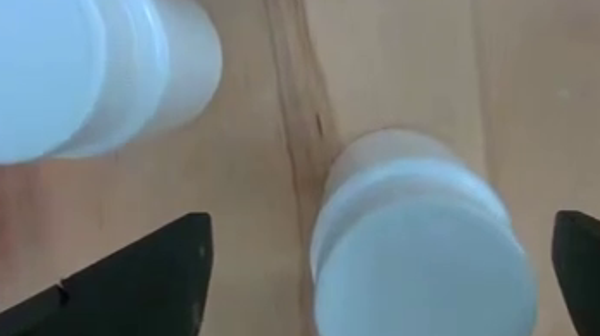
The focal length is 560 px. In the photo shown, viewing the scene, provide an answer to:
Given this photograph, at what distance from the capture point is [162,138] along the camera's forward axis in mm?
161

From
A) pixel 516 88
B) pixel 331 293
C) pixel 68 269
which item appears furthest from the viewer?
pixel 68 269

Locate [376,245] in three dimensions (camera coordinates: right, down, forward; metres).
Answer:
(0.012, 0.012, 0.089)

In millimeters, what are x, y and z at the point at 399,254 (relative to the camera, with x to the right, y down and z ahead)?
(16, 14, 89)

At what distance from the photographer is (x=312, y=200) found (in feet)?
0.52

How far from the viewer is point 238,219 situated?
16.3 centimetres

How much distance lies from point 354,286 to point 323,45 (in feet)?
0.27

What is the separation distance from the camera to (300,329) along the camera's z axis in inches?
6.59

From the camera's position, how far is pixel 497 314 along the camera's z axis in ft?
0.29

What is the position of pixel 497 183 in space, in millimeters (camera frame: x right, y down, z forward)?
(56, 4, 155)

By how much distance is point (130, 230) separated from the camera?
0.17 metres

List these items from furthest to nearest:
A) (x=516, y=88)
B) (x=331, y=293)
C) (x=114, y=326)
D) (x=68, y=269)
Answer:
(x=68, y=269) → (x=516, y=88) → (x=331, y=293) → (x=114, y=326)

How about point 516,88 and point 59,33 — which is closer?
point 59,33

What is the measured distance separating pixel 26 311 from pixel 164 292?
0.76 inches

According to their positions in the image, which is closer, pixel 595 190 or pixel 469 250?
pixel 469 250

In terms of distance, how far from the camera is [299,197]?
0.525 ft

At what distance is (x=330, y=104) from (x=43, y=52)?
8.2 cm

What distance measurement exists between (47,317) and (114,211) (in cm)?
10.2

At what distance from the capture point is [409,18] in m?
0.15

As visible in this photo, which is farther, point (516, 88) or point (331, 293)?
point (516, 88)

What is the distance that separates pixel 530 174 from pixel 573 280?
60 mm

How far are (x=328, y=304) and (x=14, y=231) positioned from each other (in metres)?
0.12

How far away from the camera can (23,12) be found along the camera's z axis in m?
0.09
